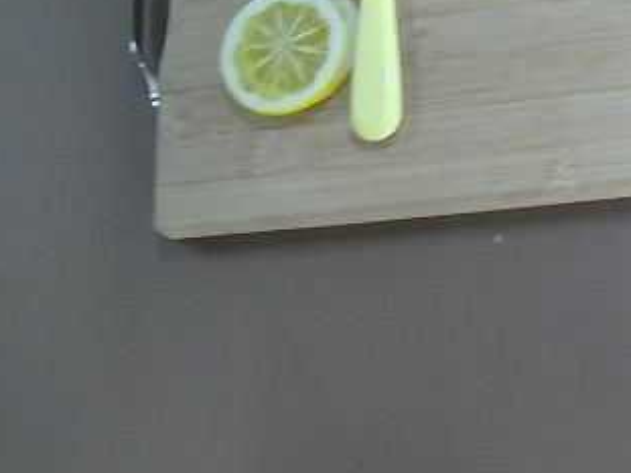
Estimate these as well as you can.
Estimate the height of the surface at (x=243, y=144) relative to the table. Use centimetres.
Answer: 1.8
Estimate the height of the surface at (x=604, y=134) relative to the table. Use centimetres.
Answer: 1.6
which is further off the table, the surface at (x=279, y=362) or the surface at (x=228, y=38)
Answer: surface at (x=228, y=38)
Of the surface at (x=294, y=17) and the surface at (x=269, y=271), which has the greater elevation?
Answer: surface at (x=294, y=17)
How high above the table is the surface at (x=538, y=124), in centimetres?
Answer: 1.7
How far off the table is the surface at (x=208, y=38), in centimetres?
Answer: 1.8
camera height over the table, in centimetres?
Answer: 39.1
